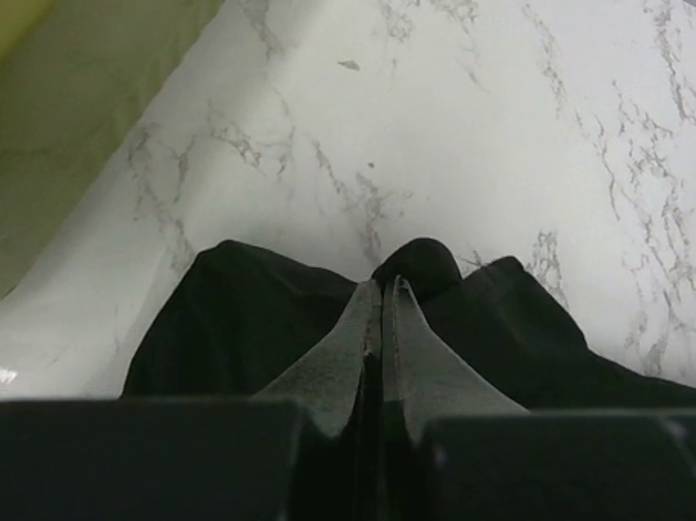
Need depth of the point at (x=129, y=16) from the camera. Report lengths in metres. A rough figure will do. Digits only.
0.19
Tell me how far into the scene the point at (x=243, y=25) sits, measured from the camera. Report lengths in metres. A rough figure will do. Digits only.
0.33
Estimate how far from the lens the point at (x=225, y=20) is. Report lengths in metres. A rough figure will do. Digits only.
0.33
Please compute the straight-line distance between the point at (x=243, y=25) and the point at (x=29, y=309). Report lengths in metres. A rough figure will do. Digits only.
0.18
how far behind the point at (x=121, y=333), depth-wise, is the point at (x=682, y=355)? Report lengths in metres. A rough figure will do. Digits only.
0.06
Are the camera and the point at (x=29, y=309) separated by more than 0.6 m?
Nope
